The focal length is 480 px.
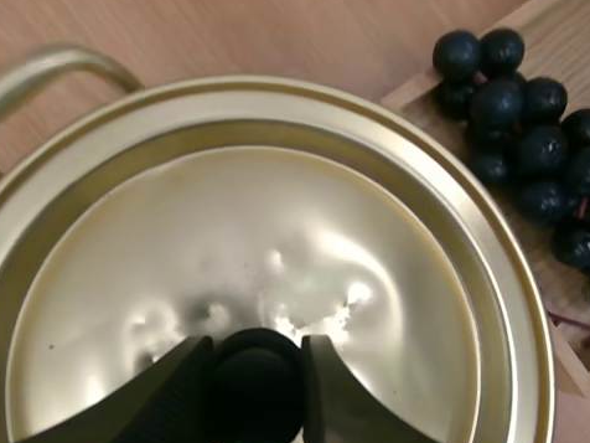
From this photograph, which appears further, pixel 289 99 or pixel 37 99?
pixel 37 99

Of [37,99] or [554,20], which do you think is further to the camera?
[554,20]

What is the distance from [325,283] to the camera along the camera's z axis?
152 mm

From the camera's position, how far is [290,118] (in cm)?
14.8

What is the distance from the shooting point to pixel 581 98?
24.6 centimetres

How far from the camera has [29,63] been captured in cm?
12.9

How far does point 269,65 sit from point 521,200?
131mm

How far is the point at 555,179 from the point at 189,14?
0.182 metres

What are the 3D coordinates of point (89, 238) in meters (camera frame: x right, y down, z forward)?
(-0.062, 0.005, 0.147)

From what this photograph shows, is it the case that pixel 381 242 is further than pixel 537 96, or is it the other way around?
pixel 537 96

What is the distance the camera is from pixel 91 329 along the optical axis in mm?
145

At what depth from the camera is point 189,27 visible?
23.3 cm

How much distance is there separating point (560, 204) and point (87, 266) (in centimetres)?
18.0

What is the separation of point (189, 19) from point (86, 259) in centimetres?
13.9

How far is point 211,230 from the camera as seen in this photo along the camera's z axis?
15.1cm

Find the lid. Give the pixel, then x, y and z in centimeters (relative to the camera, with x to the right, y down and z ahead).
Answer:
(279, 256), at (-0.5, 1.1, 15.2)

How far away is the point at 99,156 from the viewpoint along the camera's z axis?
0.142 m

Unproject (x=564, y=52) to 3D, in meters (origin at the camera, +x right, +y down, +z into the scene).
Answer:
(0.141, -0.088, 0.248)
